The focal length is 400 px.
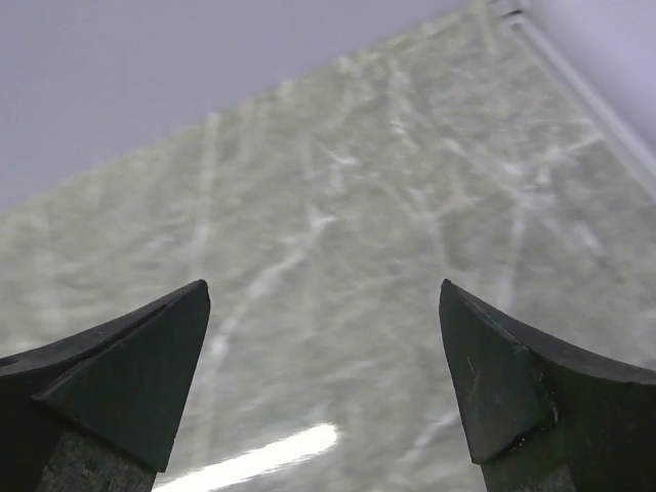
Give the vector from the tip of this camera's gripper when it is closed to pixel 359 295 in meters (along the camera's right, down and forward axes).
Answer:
(0.024, 0.024, 0.182)

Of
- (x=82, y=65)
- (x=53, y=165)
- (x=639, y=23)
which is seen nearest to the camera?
(x=639, y=23)

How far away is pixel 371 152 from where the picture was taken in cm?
38.9

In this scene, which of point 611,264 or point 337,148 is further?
point 337,148

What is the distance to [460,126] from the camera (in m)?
0.38

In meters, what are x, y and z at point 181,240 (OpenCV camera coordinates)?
(-0.153, -0.004, 0.399)

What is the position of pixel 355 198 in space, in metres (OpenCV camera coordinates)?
(0.017, -0.042, 0.372)

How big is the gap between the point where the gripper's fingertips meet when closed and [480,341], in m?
0.06

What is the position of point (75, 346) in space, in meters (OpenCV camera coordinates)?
(-0.057, 0.022, 0.087)

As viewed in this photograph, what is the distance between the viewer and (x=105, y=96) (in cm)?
41.5

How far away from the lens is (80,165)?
0.47 meters

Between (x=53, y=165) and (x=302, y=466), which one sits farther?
(x=53, y=165)

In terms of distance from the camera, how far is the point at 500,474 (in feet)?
0.31

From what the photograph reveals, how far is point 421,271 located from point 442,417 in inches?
4.33

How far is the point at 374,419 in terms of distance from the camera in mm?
288

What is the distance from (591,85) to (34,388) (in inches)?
17.50

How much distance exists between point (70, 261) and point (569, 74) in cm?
53.4

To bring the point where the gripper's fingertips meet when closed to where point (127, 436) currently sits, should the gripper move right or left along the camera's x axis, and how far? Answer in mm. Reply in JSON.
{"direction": "left", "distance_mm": 44}

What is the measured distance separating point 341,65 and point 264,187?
17.1cm

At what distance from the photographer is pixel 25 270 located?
43.4 cm

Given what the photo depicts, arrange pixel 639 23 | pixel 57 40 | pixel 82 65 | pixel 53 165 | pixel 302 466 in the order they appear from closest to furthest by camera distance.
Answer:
pixel 302 466 → pixel 639 23 → pixel 57 40 → pixel 82 65 → pixel 53 165

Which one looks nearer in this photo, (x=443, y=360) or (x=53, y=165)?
(x=443, y=360)

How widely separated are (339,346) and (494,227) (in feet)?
0.52

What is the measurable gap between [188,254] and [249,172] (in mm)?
103

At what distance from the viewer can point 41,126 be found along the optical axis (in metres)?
0.42

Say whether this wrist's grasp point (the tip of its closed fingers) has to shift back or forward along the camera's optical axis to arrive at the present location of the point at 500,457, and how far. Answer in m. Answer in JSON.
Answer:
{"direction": "back", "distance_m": 0.055}

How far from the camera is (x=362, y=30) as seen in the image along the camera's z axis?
43.8 cm
